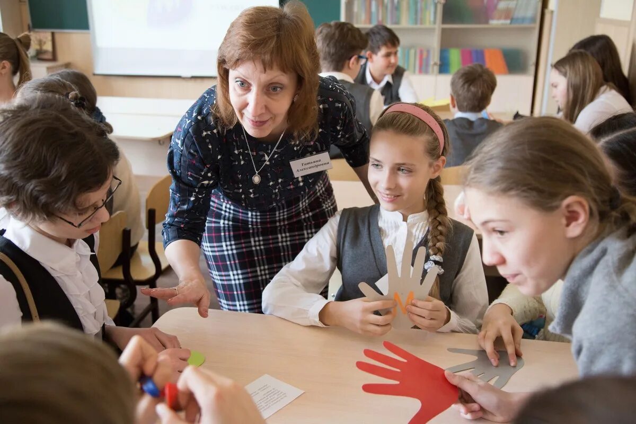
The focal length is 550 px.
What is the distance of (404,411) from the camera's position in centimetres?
111

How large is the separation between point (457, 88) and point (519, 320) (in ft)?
7.06

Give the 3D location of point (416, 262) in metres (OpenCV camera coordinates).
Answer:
(0.24, 0.12, 1.35)

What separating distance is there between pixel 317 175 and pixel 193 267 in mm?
547

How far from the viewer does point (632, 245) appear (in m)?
0.89

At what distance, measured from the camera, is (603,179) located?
3.15 feet

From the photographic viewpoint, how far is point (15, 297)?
1192 mm

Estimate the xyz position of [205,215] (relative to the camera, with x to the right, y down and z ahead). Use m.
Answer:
(-0.35, 0.01, 1.70)

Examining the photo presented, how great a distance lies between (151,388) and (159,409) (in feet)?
0.15

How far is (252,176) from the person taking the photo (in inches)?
67.2

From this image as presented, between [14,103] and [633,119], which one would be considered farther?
[633,119]

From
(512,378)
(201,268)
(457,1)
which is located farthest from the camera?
(457,1)

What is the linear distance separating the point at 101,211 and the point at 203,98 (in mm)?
498

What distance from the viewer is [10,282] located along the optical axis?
1.20 m

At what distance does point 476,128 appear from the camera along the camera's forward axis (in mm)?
3252

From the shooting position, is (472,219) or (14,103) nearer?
(472,219)

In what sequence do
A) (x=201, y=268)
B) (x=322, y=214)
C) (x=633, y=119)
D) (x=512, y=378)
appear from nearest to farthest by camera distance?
1. (x=512, y=378)
2. (x=633, y=119)
3. (x=322, y=214)
4. (x=201, y=268)

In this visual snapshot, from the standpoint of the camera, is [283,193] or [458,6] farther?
[458,6]

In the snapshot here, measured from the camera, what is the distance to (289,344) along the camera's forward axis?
136 cm

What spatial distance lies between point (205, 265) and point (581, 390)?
3.54 metres

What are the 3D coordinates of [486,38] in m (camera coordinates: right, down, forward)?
(1.83, -1.88, 5.98)

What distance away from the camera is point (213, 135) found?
5.24ft

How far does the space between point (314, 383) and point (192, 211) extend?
0.69m
